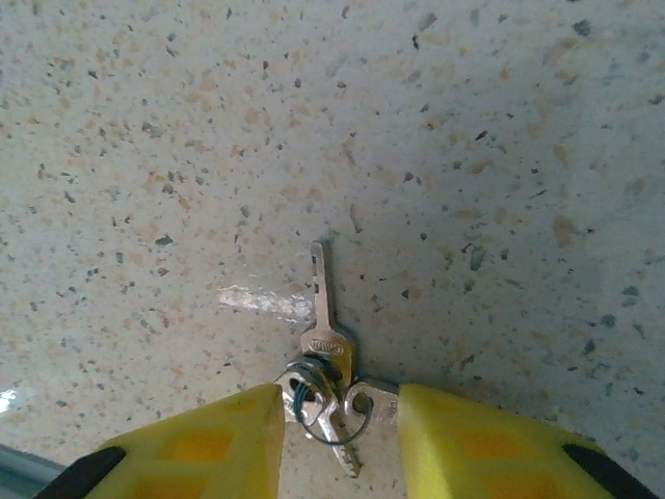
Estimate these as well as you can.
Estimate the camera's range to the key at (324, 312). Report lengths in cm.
The camera is 9.7 cm from the key at (324, 312).
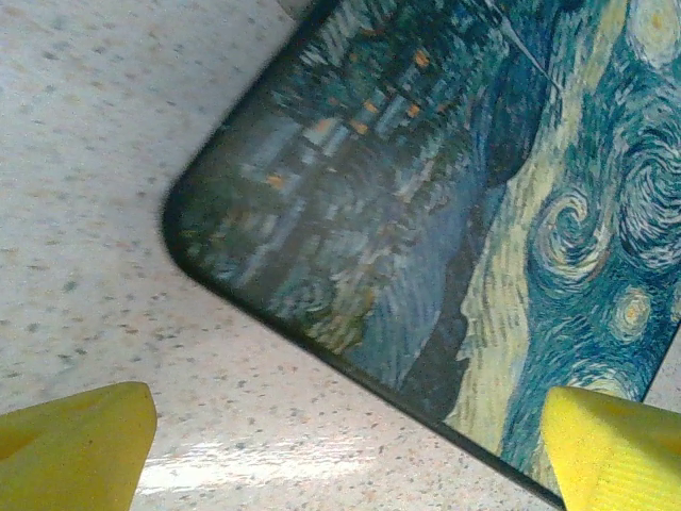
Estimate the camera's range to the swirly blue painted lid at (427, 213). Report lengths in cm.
The camera is 11.1 cm from the swirly blue painted lid at (427, 213).
